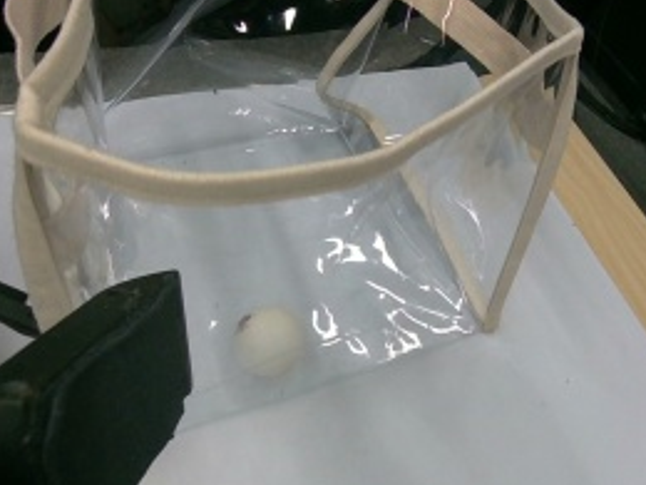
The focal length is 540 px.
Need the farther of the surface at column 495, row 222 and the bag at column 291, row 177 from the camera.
surface at column 495, row 222
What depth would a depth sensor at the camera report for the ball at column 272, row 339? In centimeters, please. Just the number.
31
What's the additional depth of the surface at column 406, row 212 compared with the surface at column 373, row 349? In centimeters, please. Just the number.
7
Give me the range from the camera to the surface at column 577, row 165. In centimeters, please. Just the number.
49
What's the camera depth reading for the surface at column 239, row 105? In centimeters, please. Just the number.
45
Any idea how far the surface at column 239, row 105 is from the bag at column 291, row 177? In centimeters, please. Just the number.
33
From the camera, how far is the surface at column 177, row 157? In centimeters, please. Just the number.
42
